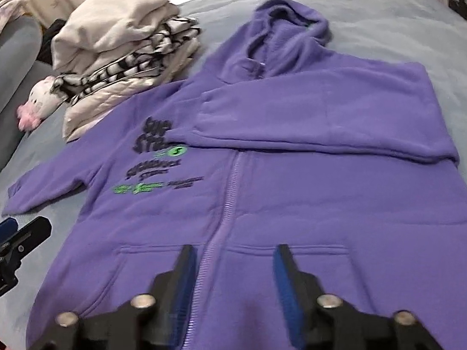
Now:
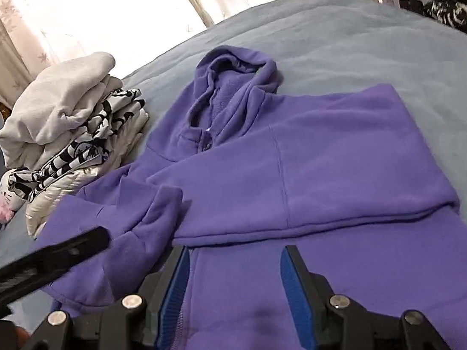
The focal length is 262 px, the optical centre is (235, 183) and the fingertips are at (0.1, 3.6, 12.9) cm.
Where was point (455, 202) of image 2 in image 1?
[456, 159]
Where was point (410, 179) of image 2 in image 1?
[425, 134]
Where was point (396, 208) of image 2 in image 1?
[412, 150]
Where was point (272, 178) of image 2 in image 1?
[317, 108]
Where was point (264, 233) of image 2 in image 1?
[310, 146]
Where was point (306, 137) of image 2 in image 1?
[349, 85]
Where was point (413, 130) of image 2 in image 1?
[434, 102]
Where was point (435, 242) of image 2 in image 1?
[436, 180]
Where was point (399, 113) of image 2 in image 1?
[426, 87]
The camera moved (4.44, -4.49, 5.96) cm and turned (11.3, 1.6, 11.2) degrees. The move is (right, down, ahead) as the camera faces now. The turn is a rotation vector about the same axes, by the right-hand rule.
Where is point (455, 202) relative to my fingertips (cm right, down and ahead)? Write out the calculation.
In image 1: (456, 159)
Lens distortion: too large to triangulate
Depth by eye ≈ 15.5 cm
Right of the camera ≈ 17.8 cm
Down from the camera ≈ 1.5 cm
From the fingertips = (right, down, depth) - fingertips = (17.8, 1.5, 15.5) - (0.1, 3.6, 12.9) = (17.7, -2.1, 2.6) cm
Between the fingers? no
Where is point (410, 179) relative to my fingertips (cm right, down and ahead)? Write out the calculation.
In image 1: (425, 134)
Lens distortion: too large to triangulate
Depth by eye ≈ 18.9 cm
Right of the camera ≈ 15.2 cm
Down from the camera ≈ -0.4 cm
From the fingertips = (right, down, depth) - fingertips = (15.2, -0.4, 18.9) - (0.1, 3.6, 12.9) = (15.1, -4.0, 6.0) cm
Between the fingers? no
